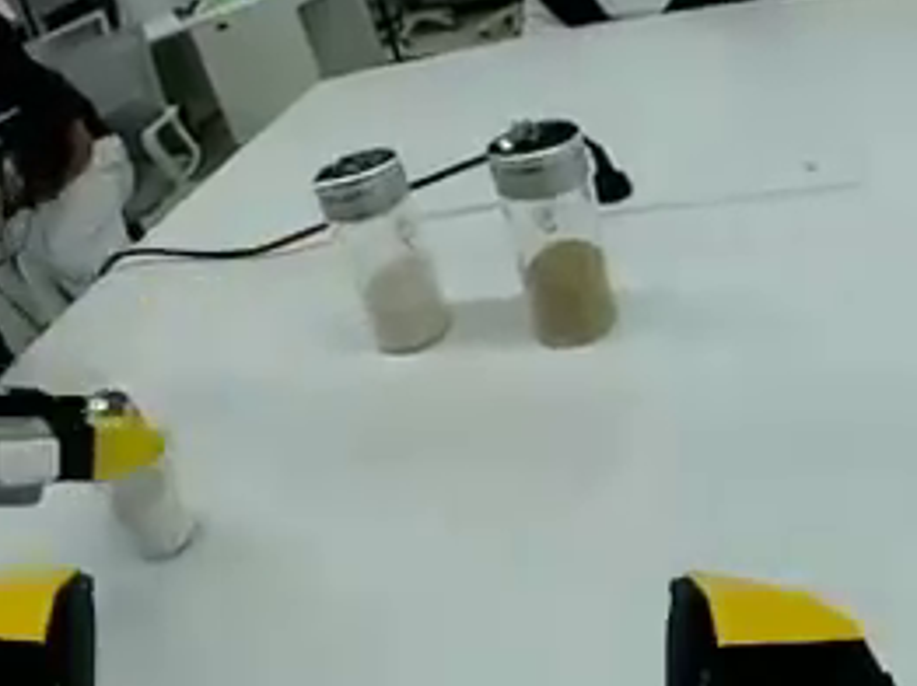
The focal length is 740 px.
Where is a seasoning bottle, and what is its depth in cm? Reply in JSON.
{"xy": [540, 159], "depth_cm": 37.6}
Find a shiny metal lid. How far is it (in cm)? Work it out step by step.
Location: (362, 183)
Edge pixels: (318, 200), (405, 171)
Size in the image = √((405 - 318)² + (200 - 171)²) = 92 px
True size ≈ 5.4 cm
Distance = focal length × true size / size in the image = 740 × 5.4 / 92 = 43.4 cm
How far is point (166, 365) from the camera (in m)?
0.555
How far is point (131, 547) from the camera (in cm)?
38.0
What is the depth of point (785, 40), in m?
0.763
